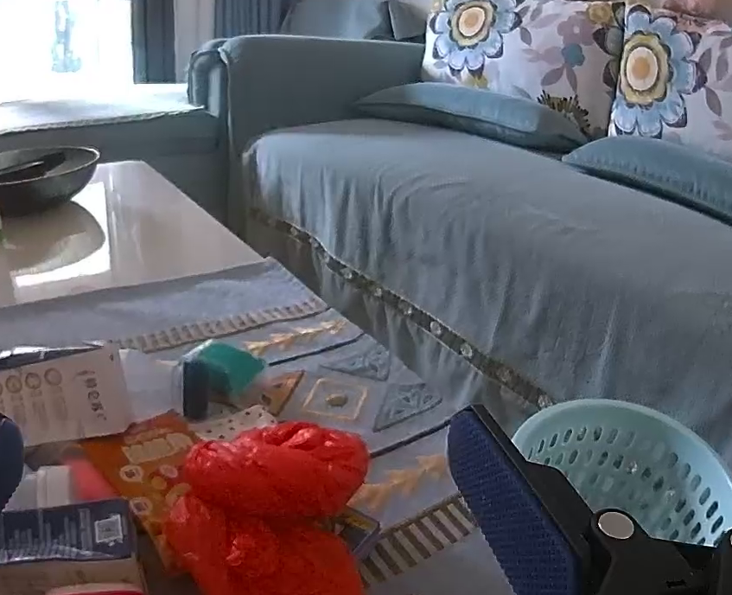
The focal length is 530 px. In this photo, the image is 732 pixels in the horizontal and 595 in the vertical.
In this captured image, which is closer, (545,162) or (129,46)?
(545,162)

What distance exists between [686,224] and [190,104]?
4.651 feet

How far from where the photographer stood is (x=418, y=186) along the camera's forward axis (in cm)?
90.9

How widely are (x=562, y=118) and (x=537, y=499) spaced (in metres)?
1.23

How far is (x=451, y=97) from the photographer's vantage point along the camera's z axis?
1248 millimetres

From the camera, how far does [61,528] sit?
197 millimetres

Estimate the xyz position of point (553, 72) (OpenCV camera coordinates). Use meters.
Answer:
(0.491, -0.534, 1.183)

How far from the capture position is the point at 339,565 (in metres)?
0.23

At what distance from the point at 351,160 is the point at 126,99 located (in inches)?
41.43

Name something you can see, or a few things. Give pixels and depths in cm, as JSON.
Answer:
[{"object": "crumpled red plastic bag", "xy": [281, 527], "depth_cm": 24.0}]

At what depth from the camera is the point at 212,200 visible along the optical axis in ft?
5.06

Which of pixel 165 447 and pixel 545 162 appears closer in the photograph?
pixel 165 447

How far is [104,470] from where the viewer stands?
0.862 ft

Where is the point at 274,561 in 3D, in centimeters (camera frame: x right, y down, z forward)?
(-3.6, 12.1, 22.0)

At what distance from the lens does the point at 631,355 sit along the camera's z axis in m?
0.62

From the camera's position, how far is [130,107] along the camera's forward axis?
57.44 inches

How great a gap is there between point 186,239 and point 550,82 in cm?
99.1

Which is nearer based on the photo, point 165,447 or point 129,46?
point 165,447
